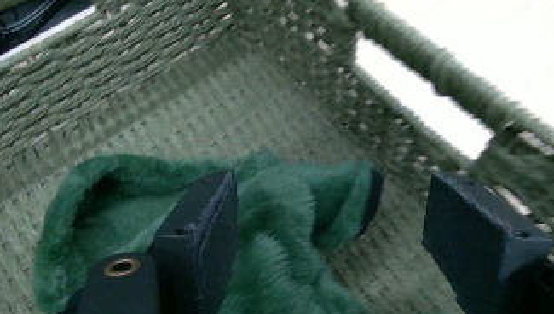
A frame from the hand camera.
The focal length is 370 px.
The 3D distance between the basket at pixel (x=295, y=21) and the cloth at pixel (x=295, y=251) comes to 138 millimeters.
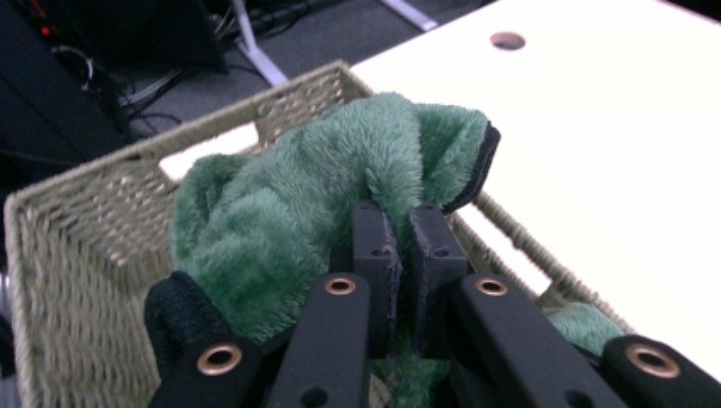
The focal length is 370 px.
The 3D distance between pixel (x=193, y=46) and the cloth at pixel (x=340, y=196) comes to 1459 millimeters.
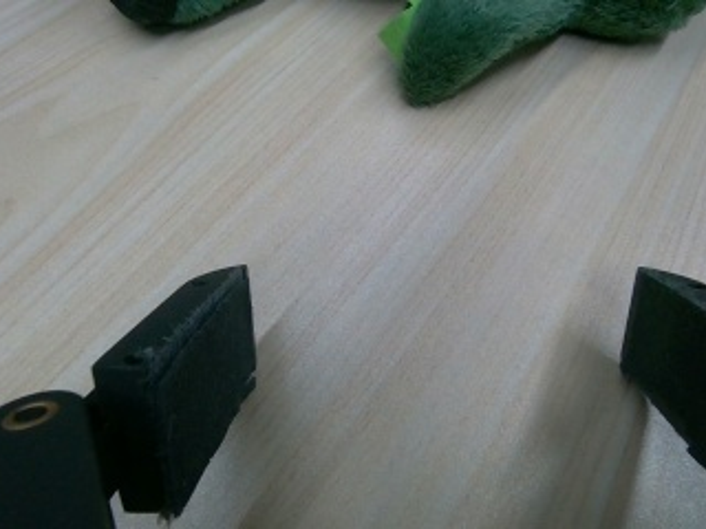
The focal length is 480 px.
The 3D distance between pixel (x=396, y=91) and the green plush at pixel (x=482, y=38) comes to 30 millimeters.
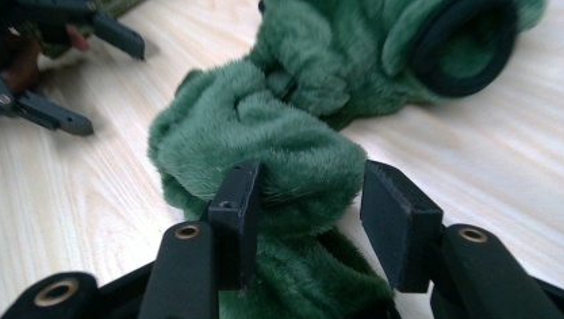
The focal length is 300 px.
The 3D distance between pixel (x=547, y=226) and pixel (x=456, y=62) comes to 80 millimeters.
